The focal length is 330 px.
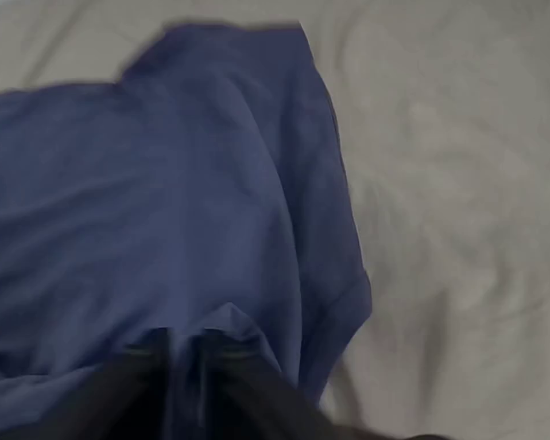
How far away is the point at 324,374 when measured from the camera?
0.497 feet

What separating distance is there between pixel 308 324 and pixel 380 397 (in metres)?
0.054

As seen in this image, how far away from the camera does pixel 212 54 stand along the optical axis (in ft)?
0.832

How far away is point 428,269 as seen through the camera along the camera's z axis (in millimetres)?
182

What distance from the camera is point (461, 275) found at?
18.0cm

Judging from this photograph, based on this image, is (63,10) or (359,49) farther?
(63,10)

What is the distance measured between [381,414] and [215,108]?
0.218m

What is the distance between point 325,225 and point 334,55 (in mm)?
194

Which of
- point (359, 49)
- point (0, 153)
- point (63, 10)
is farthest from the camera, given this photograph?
point (63, 10)

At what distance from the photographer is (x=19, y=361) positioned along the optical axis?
5.51 inches

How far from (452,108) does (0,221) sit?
371mm

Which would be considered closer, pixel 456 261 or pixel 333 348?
pixel 333 348

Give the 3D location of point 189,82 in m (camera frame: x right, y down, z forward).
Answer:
(-0.065, -0.111, 0.241)

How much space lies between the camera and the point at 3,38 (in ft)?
1.389

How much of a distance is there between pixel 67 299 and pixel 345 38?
346mm

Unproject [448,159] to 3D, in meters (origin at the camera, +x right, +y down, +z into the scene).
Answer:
(0.132, -0.040, 0.225)

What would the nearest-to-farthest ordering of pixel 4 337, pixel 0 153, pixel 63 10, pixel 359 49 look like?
pixel 4 337
pixel 0 153
pixel 359 49
pixel 63 10

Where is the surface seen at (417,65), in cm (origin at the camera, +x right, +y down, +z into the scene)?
(14.9, -14.4, 28.6)

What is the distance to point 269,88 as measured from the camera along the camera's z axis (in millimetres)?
243

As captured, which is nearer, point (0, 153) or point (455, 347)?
point (455, 347)

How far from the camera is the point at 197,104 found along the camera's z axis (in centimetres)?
22.8

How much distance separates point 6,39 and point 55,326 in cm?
63.3

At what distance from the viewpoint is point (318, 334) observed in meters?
0.162
